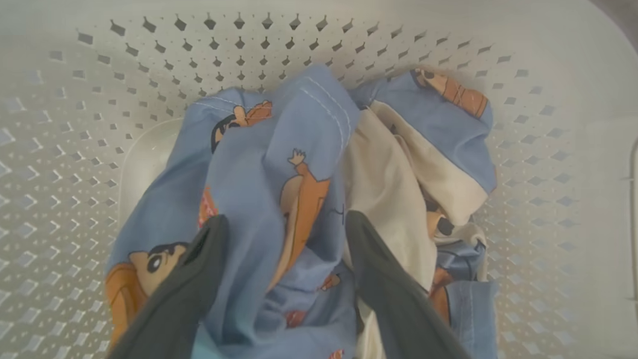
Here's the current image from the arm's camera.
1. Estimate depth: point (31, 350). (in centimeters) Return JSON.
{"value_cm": 9.9}
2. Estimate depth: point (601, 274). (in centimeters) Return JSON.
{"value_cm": 14.3}
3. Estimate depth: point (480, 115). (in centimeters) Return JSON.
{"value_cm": 15.1}
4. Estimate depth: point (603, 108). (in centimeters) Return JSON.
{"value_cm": 12.9}
